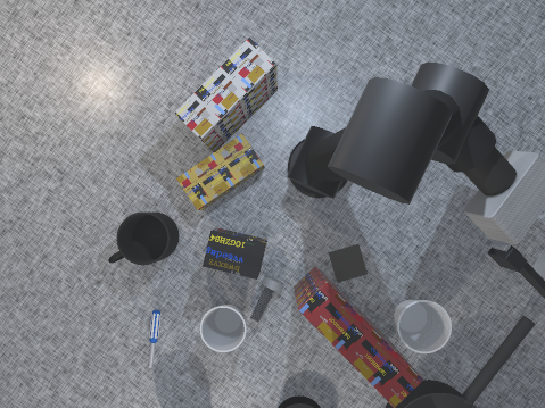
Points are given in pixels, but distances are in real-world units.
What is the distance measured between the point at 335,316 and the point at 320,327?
0.026 metres

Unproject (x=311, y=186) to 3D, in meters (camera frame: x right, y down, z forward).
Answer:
(0.062, -0.027, 1.042)

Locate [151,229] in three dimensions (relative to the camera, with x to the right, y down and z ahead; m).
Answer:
(-0.223, 0.047, 1.185)

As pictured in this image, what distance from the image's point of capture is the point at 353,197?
118.6 cm

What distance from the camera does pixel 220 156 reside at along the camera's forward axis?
3.655 ft

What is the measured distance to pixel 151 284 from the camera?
1187mm

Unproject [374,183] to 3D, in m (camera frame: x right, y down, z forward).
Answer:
(0.092, -0.018, 0.584)

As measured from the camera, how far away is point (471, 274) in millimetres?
1181

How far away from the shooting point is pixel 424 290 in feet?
3.875

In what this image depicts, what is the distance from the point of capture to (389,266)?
1.183 m

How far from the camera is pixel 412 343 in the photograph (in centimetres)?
110.6

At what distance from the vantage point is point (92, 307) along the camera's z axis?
1.188 meters

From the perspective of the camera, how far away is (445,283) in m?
1.181

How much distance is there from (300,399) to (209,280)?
0.881ft
